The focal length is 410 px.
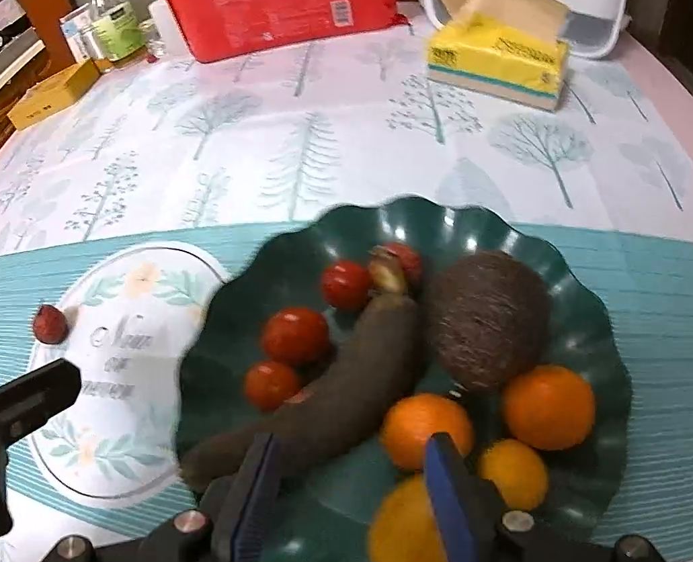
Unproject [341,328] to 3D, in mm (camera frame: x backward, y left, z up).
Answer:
(-233, 3, -27)

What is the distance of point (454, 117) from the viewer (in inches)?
13.48

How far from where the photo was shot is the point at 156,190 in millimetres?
344

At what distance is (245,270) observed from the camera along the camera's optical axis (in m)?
0.241

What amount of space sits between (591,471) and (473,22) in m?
0.379

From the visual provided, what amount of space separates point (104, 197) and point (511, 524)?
0.424 meters

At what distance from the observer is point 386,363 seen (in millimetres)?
181

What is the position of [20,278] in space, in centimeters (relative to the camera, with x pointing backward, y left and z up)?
(-32.0, 32.9, 1.5)

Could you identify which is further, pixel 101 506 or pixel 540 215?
pixel 540 215

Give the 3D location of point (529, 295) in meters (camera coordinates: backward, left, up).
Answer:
(-0.172, -0.082, -0.005)

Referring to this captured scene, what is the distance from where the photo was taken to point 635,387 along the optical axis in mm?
192

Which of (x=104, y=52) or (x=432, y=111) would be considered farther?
(x=104, y=52)

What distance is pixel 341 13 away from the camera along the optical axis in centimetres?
45.1

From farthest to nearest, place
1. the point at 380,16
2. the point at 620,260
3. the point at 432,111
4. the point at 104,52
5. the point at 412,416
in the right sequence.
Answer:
the point at 104,52 > the point at 380,16 > the point at 432,111 > the point at 620,260 > the point at 412,416

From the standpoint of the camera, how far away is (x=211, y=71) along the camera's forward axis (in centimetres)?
47.9

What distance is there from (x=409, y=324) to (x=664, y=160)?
0.323 meters

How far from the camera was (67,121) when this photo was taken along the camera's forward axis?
510mm

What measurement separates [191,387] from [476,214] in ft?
0.630

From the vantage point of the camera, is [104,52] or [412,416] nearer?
[412,416]

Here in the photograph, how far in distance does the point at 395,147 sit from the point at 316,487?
0.262 meters

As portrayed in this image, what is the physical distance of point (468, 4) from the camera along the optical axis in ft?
1.045

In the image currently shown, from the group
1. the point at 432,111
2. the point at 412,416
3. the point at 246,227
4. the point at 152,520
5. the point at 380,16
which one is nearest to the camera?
the point at 412,416

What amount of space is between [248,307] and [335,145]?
0.568ft
